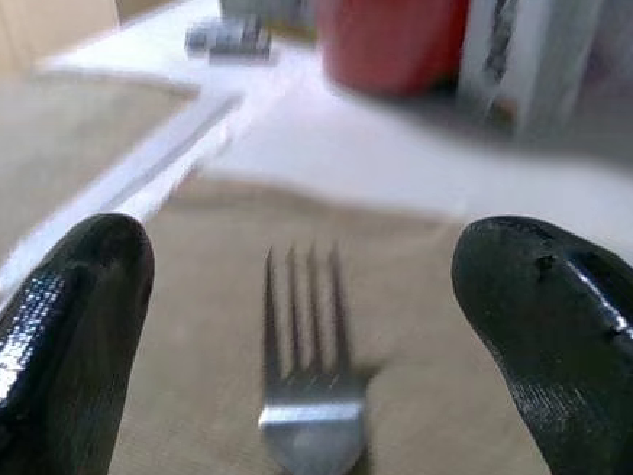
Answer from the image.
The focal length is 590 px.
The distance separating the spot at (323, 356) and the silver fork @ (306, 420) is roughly 0.022 meters.
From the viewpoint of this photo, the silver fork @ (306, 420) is 0.150 meters away.
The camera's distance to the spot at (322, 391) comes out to 0.158 meters.
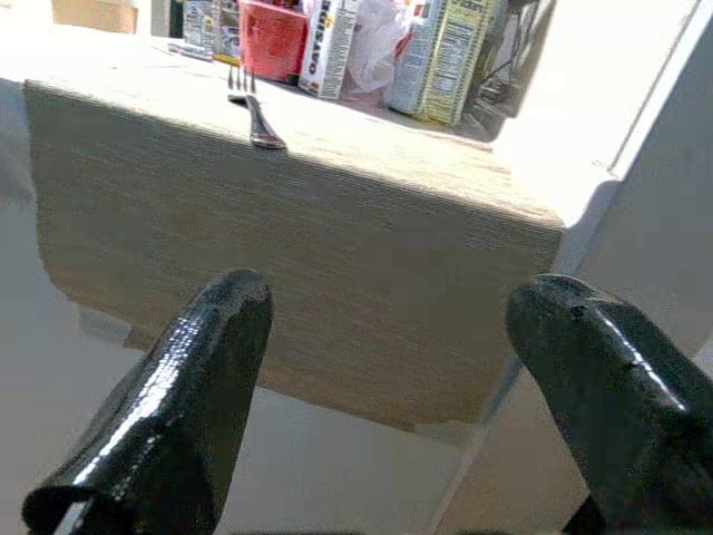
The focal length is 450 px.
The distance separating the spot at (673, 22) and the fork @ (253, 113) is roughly 0.264 meters.
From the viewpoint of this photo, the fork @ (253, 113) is 0.329 meters away.
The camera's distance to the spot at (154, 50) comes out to 0.556 meters.
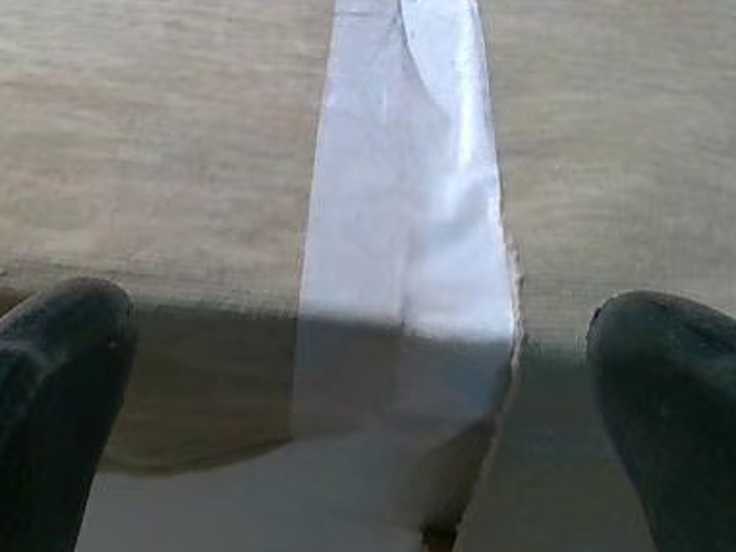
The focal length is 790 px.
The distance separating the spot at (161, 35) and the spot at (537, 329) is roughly 0.131 meters.
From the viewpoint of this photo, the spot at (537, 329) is 0.166 meters away.
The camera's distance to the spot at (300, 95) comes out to 0.203 meters.
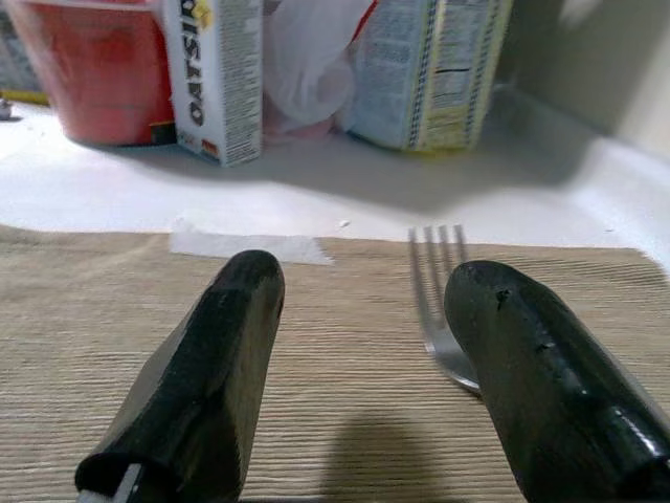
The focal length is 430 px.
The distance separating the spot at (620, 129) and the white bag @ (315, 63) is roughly 0.188 meters.
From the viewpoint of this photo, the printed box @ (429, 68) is 0.263 meters away.
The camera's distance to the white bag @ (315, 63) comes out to 0.257 meters.
